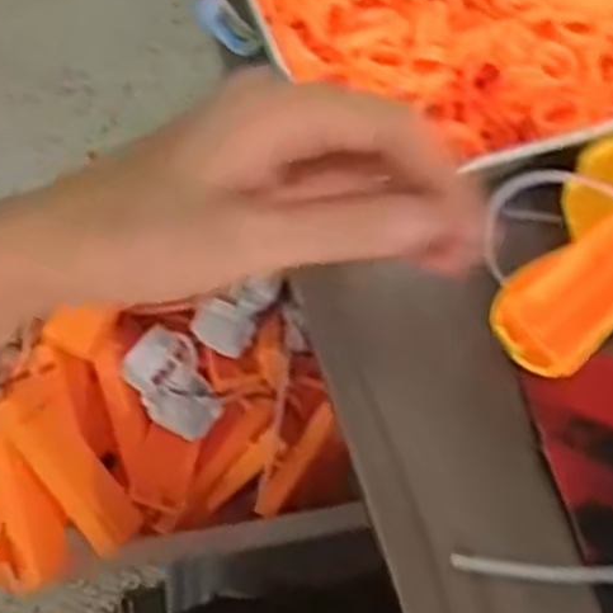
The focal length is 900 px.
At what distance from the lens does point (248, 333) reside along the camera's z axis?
1.848 ft

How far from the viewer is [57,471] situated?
53.0cm

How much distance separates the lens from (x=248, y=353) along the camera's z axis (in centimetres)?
57.8

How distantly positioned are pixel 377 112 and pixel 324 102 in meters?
0.015

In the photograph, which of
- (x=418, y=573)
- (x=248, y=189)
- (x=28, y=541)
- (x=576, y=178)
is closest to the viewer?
(x=248, y=189)

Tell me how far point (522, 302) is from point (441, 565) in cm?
11.2

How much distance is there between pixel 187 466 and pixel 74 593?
55.6 centimetres

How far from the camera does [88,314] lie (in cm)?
54.6

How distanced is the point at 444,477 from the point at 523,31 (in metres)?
0.209

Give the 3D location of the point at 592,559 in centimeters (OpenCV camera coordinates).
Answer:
(11.0, 9.7, 35.1)

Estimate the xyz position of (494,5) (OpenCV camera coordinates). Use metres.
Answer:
(0.093, -0.148, 0.436)

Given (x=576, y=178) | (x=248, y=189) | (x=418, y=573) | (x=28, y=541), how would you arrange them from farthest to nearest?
1. (x=28, y=541)
2. (x=576, y=178)
3. (x=418, y=573)
4. (x=248, y=189)

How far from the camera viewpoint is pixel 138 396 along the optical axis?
1.870 feet

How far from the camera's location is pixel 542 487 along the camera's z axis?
0.361 meters

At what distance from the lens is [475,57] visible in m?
0.421

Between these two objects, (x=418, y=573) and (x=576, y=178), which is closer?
(x=418, y=573)

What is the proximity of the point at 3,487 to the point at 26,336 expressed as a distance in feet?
0.298

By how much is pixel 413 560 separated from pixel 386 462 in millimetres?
39

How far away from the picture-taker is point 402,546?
355 mm

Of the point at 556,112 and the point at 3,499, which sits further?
the point at 3,499

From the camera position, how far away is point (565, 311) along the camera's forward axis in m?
0.379

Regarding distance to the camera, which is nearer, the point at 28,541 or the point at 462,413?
the point at 462,413

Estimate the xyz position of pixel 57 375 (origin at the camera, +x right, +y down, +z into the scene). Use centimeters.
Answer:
(-15.2, 4.2, 56.2)
